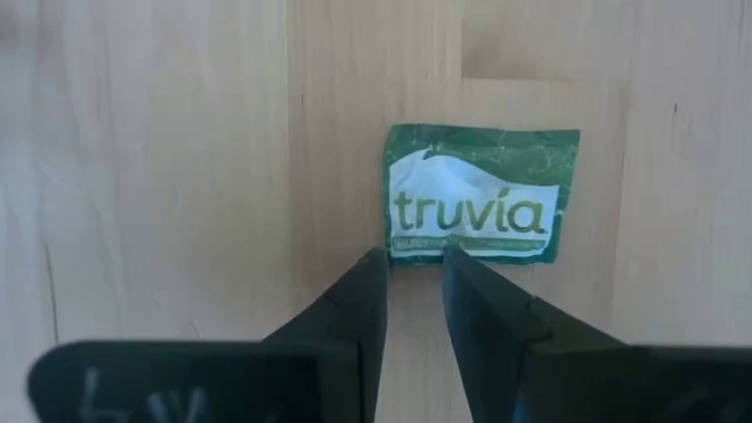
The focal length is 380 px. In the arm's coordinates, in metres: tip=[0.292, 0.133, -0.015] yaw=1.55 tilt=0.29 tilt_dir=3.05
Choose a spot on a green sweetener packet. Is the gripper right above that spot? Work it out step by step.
Green sweetener packet: at (478, 180)
Going straight down, the gripper lands at: (411, 277)
Gap right in the picture ~ 0.015 m
Gap up in the picture ~ 0.027 m
Picture right, in the arm's axes = (cos(yaw), sin(yaw)) = (cos(1.55), sin(1.55)) = (0.021, 1.000)
Picture up, in the arm's axes = (-sin(yaw), cos(yaw)) = (-1.000, 0.021)
Move = gap right * picture right + gap up * picture up = 0.015 * (0.021, 1.000) + 0.027 * (-1.000, 0.021) = (-0.027, 0.016) m
Goal = tip + move = (0.292, 0.133) + (-0.027, 0.016) = (0.265, 0.149) m
Length of the move = sqrt((-0.027)**2 + 0.016**2) = 0.031 m
Lined up (within 0.02 m)? 0.031 >= 0.02, so no
